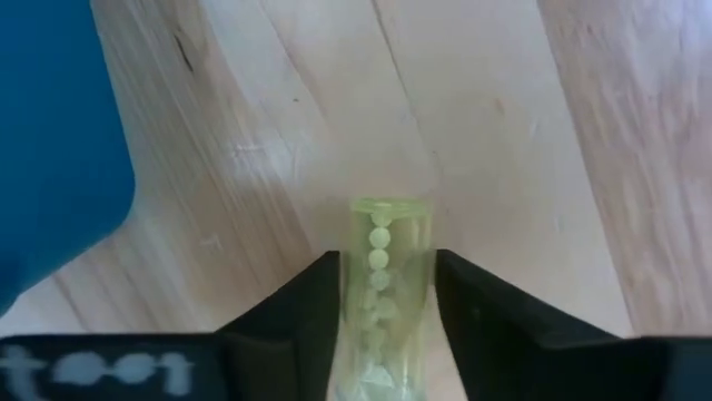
The distance from the gripper fingertips to the yellow-green pill bottle located at x=383, y=295 is what? A rough figure will do.
Approx. 9 mm.

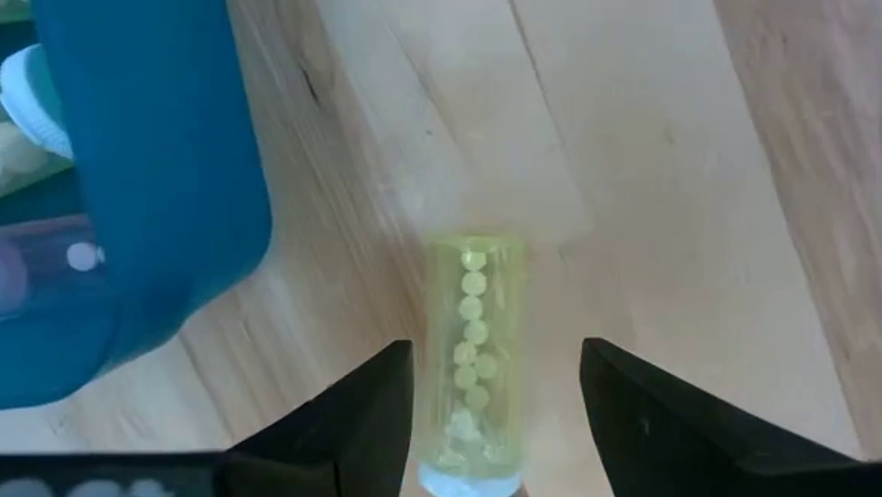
The distance from the gripper fingertips to the yellow bottle located at x=472, y=377 is what? A rough figure will do.
Approx. 22 mm.

